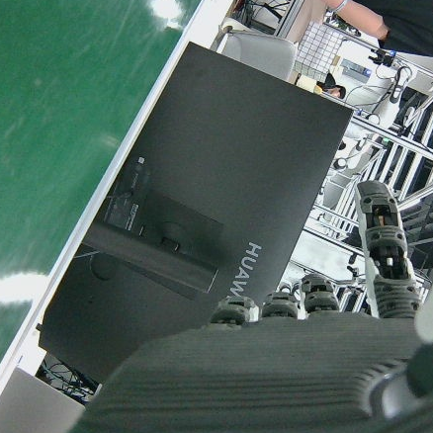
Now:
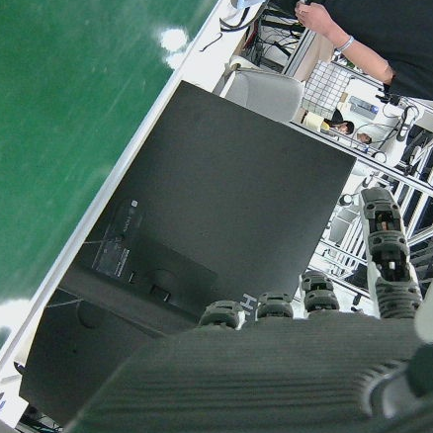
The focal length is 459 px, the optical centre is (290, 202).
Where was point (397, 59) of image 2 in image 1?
[392, 16]
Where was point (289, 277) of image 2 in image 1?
[291, 225]
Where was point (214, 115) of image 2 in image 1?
[215, 72]
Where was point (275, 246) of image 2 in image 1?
[277, 197]
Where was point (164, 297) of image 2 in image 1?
[174, 247]
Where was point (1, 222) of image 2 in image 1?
[60, 147]
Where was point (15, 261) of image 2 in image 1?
[66, 186]
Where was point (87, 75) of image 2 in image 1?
[126, 18]
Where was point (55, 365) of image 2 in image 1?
[73, 315]
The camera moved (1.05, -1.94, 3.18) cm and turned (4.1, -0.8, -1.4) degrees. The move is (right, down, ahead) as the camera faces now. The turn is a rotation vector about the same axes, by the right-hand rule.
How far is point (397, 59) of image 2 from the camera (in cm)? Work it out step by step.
In image 1: (392, 16)
Lens distortion: small
Corrected for the turn = (392, 16) rotated by (-4.1, 0.8, 1.4) degrees = (400, 55)
Parallax in y = 55 − 59 = -4 px, too small to triangulate
Depth ≈ 163.9 cm
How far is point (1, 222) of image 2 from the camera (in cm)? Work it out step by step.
In image 1: (60, 147)
Lens distortion: small
Corrected for the turn = (60, 147) rotated by (-4.1, 0.8, 1.4) degrees = (70, 175)
Parallax in x = 70 − 1 = 69 px
Pixels from centre = 70 − 290 = -220 px
Depth = (focal length × move right − pixels from centre × move ahead) ÷ parallax = (459 × 1.05 − (-220) × 3.18) ÷ 69 = (481.95 − (-699.6)) ÷ 69 = 1181.55 ÷ 69 = 17.1 cm
